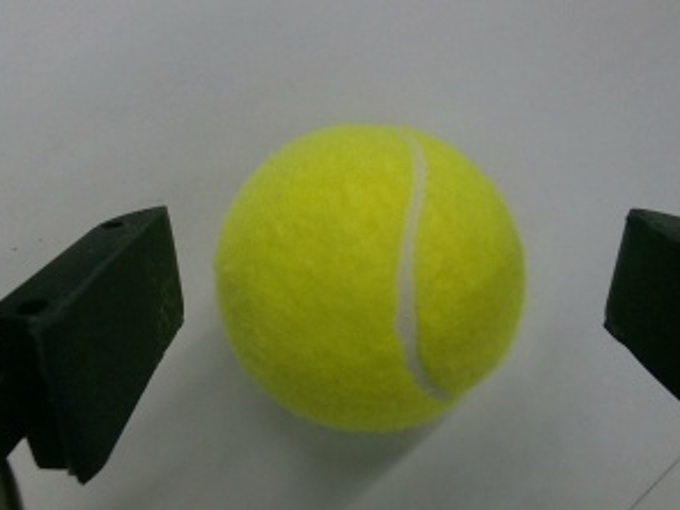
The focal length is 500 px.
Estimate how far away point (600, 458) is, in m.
0.14
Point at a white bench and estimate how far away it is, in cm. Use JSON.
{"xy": [47, 104], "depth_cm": 14.6}
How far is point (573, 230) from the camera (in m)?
0.16
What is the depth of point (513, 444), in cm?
13.8
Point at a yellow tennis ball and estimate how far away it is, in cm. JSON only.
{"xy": [371, 276], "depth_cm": 8.0}
